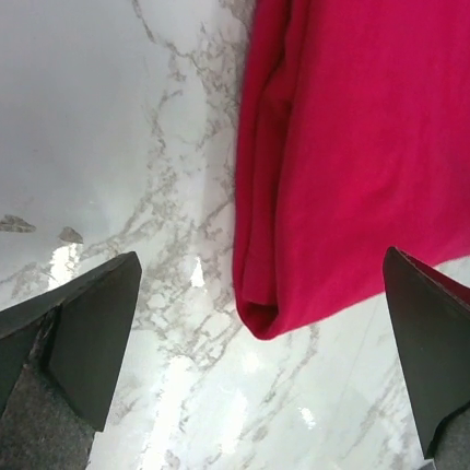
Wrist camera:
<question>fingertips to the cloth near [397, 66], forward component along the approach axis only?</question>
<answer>9 cm</answer>
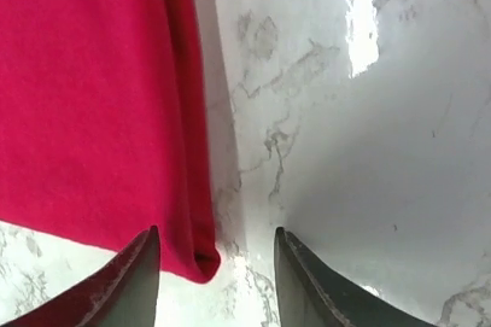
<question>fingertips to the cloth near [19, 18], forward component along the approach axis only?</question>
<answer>7 cm</answer>
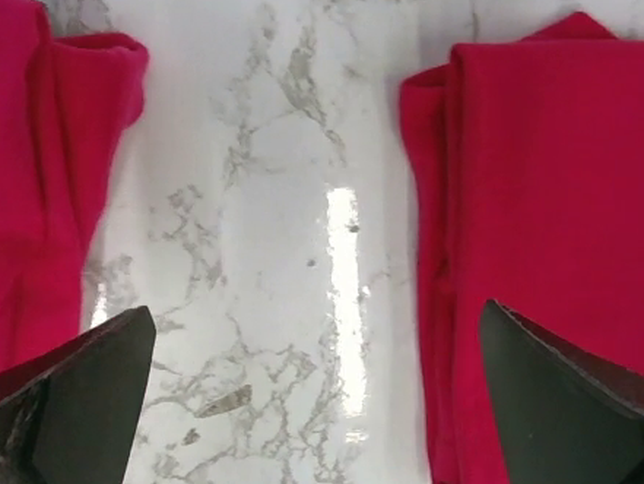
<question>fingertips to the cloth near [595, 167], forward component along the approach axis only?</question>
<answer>9 cm</answer>
